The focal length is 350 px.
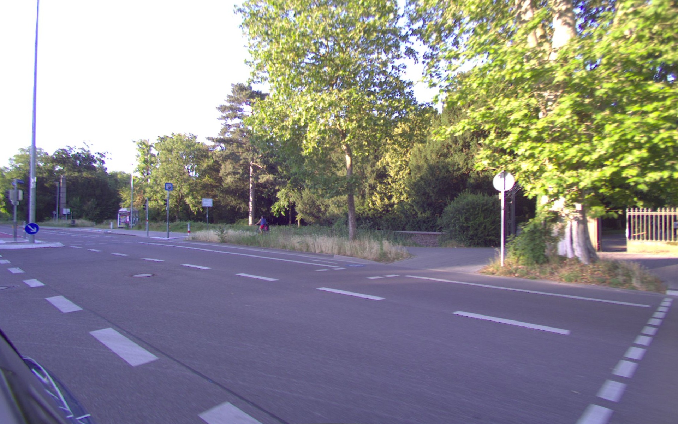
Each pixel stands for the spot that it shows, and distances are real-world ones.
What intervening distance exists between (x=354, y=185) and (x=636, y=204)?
381 inches

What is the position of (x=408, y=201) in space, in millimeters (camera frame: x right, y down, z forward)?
(7952, -921, 37431)

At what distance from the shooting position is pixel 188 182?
66.0m

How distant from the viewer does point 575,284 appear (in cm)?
894

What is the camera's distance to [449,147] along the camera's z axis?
31347 mm

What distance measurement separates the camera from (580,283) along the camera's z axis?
29.8 feet

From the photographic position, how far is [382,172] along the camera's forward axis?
40520 mm

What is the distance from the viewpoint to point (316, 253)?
51.0ft

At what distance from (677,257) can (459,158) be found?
15.2 m

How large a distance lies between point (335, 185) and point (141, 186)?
71.8m

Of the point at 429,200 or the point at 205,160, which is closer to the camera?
the point at 429,200

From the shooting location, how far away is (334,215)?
43.3 metres

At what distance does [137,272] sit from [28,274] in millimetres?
2737

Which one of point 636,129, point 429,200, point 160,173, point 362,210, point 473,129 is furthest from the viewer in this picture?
point 160,173

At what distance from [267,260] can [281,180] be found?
50.1 meters

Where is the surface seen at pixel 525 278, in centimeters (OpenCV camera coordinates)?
(531, 182, 977)

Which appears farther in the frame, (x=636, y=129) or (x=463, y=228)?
(x=463, y=228)

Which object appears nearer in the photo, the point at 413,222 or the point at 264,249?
the point at 264,249

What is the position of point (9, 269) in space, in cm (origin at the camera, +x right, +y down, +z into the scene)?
(-965, 170, 1048)

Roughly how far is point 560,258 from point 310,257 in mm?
9199

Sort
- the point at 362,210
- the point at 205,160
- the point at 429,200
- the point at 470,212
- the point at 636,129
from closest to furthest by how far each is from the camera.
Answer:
1. the point at 636,129
2. the point at 470,212
3. the point at 429,200
4. the point at 362,210
5. the point at 205,160

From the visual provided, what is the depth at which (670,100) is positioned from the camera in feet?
25.1

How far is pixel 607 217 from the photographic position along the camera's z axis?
952 centimetres
